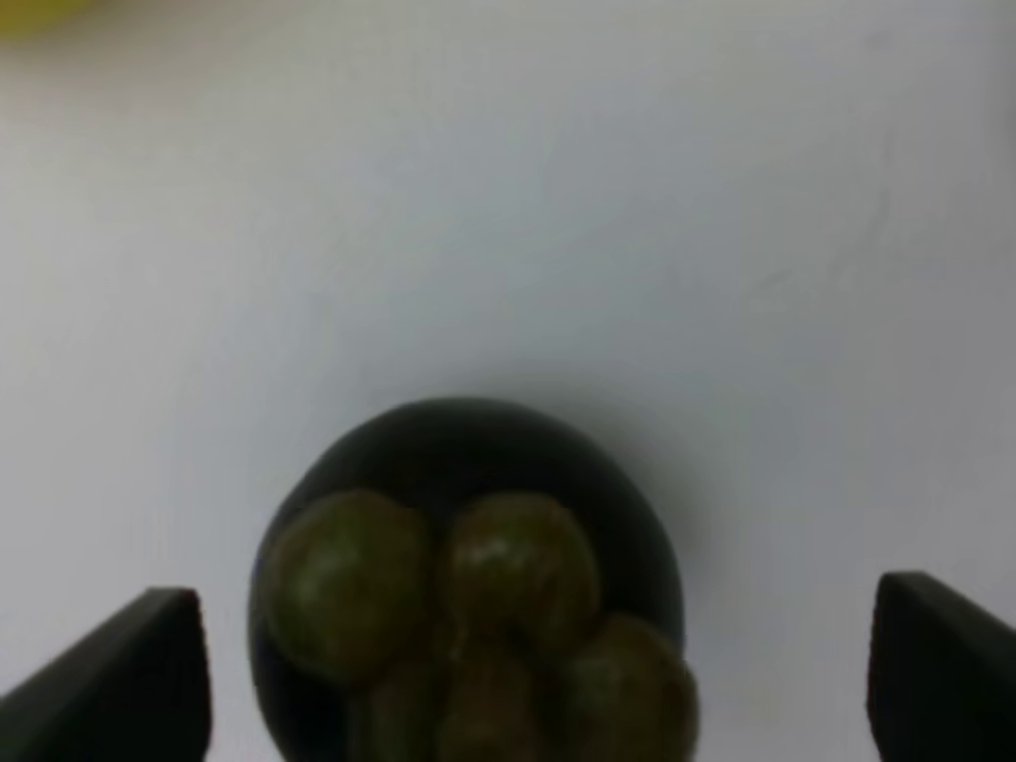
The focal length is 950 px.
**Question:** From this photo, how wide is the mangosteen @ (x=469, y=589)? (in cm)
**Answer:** Maybe 2 centimeters.

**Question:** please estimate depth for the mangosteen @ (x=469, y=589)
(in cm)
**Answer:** Approximately 12 centimeters.

